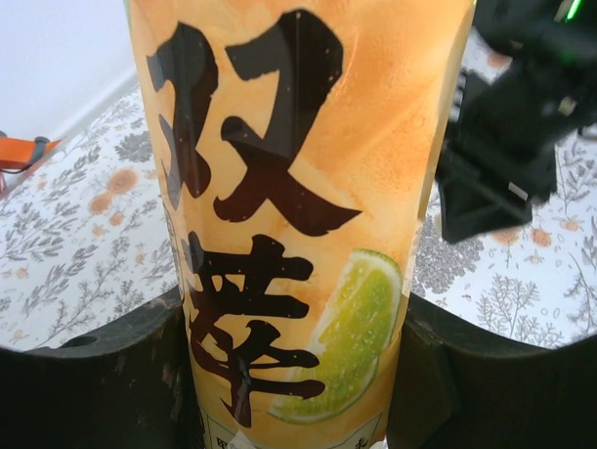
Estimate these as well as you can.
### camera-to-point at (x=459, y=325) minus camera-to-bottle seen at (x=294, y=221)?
The point at (x=459, y=325) sits deeper in the scene than the bottle seen at (x=294, y=221), by 1.1 inches.

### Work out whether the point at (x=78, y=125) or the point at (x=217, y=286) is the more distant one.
Given the point at (x=78, y=125) and the point at (x=217, y=286), the farther one from the lens is the point at (x=78, y=125).

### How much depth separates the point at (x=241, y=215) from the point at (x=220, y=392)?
The depth offset of the point at (x=220, y=392) relative to the point at (x=241, y=215) is 0.9 inches.

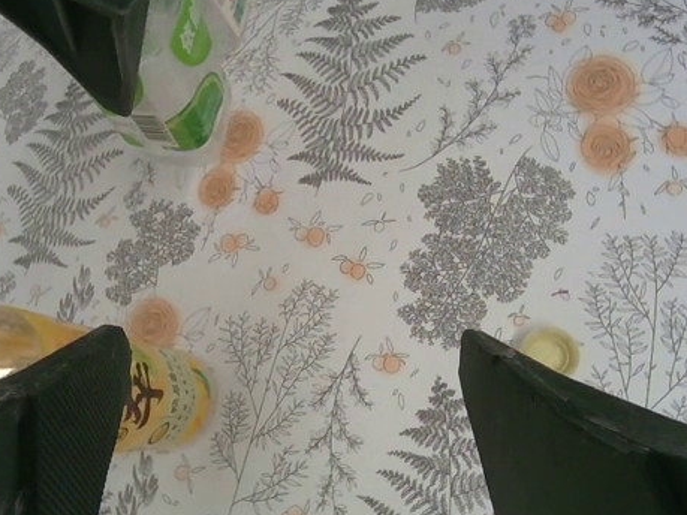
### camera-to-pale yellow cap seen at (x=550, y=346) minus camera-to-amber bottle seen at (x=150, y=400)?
The pale yellow cap seen at (x=550, y=346) sits deeper in the scene than the amber bottle seen at (x=150, y=400), by 2.2 inches.

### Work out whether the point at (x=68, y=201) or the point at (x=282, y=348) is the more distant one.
Given the point at (x=68, y=201) and the point at (x=282, y=348), the farther one from the lens is the point at (x=68, y=201).

